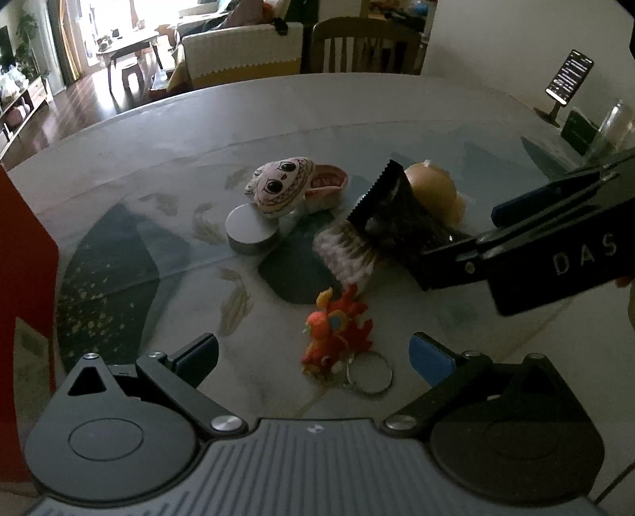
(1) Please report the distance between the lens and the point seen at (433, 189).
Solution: 0.191 m
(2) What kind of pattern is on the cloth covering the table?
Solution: It has a leaf pattern, with large grey-green leaf shapes and smaller tan sprigs on a pale background.
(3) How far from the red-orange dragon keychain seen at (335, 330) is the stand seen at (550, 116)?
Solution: 0.770 m
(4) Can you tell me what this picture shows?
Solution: A dark gripper reaches over a round table with a leafy cloth, where a few small items including an orange-red character keychain and a round silvery tin are grouped, while another black gripper arm comes in from the right and a living area is visible behind.
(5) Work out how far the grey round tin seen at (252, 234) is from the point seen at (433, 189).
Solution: 0.131 m
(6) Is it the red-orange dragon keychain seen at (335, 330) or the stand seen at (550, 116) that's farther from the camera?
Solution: the stand
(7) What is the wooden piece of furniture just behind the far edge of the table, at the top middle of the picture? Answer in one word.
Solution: Chair
